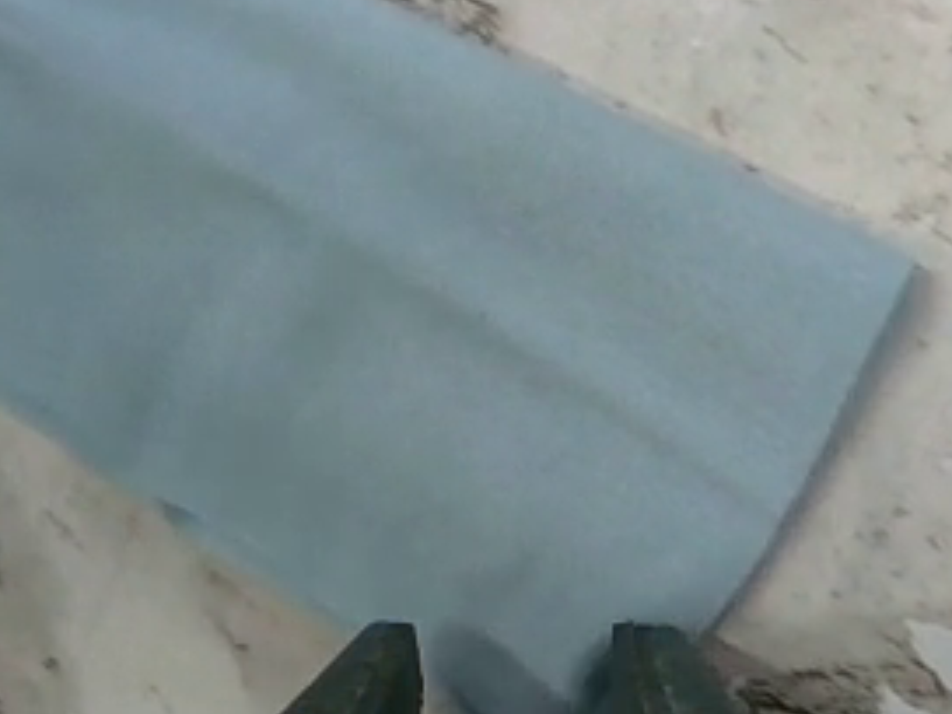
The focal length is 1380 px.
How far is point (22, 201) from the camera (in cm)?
17.0
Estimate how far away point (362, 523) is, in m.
0.16
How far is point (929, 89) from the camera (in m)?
0.13
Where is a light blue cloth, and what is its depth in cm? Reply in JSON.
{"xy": [449, 344], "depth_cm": 15.4}
